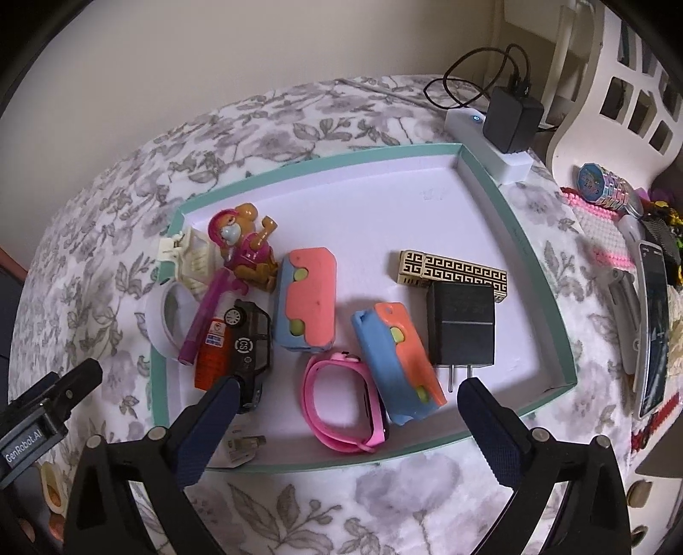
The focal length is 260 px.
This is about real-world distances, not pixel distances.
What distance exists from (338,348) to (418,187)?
15.9 centimetres

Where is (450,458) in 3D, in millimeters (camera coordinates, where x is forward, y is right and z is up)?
(136, 66, -101)

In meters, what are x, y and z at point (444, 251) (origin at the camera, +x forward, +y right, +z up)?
(0.191, 0.076, 0.038)

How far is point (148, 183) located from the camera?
291 millimetres

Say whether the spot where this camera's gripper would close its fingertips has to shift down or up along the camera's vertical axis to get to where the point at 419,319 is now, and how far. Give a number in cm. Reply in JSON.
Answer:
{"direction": "up", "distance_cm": 2.3}

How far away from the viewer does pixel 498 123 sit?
0.179 m

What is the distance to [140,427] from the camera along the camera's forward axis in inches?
6.33

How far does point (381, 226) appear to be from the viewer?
205mm

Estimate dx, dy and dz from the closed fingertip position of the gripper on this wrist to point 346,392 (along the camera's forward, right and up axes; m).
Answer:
(0.031, -0.001, -0.022)

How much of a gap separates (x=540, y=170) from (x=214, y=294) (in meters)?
0.369

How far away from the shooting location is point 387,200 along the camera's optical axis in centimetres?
21.4

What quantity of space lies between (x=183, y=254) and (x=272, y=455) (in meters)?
0.159

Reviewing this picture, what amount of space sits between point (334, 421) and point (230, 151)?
0.333 meters

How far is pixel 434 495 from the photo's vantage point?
5.02 inches

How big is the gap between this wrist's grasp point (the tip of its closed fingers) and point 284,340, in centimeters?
5.0

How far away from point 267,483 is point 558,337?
0.222 meters

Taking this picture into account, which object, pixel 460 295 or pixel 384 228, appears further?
pixel 384 228

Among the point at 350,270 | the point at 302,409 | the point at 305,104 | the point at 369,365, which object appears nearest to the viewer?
the point at 369,365

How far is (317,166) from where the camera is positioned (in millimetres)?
212

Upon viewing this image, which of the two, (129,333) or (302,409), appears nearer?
(302,409)

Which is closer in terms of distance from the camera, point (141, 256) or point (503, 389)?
point (503, 389)

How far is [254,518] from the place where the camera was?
130 mm

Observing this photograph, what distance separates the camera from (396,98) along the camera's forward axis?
0.968 feet

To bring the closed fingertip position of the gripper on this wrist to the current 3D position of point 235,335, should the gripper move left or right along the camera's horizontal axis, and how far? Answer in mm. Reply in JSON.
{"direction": "left", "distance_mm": 69}

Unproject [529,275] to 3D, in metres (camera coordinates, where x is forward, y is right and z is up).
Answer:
(0.161, 0.137, 0.019)

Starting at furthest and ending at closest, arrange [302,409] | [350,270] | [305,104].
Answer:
1. [305,104]
2. [350,270]
3. [302,409]

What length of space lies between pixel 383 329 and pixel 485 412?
0.072m
